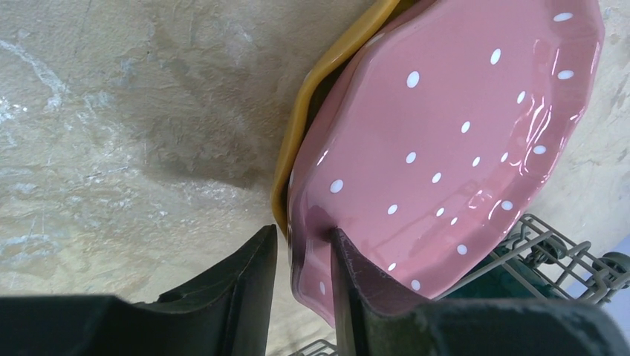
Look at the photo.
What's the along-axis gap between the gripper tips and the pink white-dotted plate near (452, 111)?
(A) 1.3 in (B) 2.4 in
(B)
